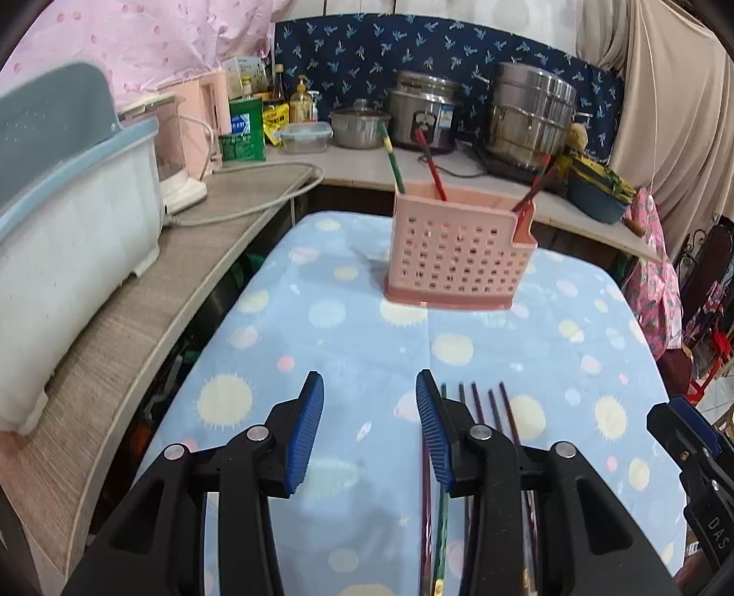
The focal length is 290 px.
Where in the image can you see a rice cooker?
(427, 120)

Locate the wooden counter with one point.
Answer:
(131, 326)

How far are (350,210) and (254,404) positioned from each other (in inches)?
21.15

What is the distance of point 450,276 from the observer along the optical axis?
35.2 cm

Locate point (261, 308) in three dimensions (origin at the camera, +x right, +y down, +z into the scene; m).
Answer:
(-0.136, 0.013, 0.361)

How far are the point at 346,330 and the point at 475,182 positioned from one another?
0.57 metres

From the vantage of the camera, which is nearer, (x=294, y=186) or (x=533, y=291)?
(x=533, y=291)

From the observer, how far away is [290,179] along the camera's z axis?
0.52m

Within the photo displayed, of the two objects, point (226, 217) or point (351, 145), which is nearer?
point (226, 217)

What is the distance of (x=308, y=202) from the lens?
693mm

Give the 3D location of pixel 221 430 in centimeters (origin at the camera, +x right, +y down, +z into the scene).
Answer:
(-14.3, 12.9, 23.8)

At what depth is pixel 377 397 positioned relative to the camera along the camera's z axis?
0.28 metres

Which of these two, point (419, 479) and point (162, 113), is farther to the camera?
point (162, 113)

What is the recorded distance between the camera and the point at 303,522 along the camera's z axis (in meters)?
0.18

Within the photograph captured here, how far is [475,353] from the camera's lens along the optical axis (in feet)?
1.06

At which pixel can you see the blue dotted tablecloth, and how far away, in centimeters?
(321, 354), 31.6 centimeters

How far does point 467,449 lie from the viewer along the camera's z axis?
0.07 metres

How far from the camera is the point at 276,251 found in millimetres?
456

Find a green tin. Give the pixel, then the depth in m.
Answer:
[242,131], 0.580 m

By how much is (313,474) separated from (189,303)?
0.21 m

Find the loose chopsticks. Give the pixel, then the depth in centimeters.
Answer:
(476, 396), 28.0 centimeters

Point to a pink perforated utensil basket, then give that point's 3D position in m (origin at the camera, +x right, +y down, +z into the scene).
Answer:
(456, 259), at (0.106, -0.046, 0.334)

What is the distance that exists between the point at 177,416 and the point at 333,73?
122.5 centimetres
